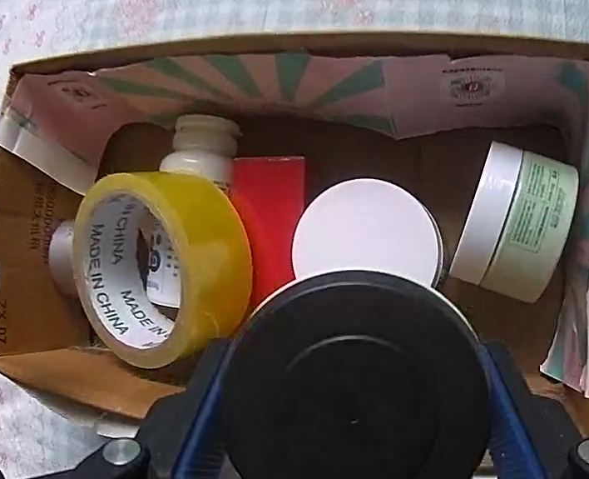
Looking at this photo, what's the depth of the black-lidded jar at 353,406?
~8.6 centimetres

What's the depth of pixel 37,52 in this frame?
~38.2 centimetres

How much distance lies between the black-lidded jar at 353,406 and pixel 363,286, point to point?
~2.2 centimetres

the depth at pixel 363,286?
~9.1 centimetres

Which is farther out, pixel 380,317 or pixel 142,233?
pixel 142,233

how far away is pixel 37,52 from pixel 380,317
~41.7 centimetres

Please tell me the depth of pixel 551,48 as seen from the camera.
~17.1 centimetres

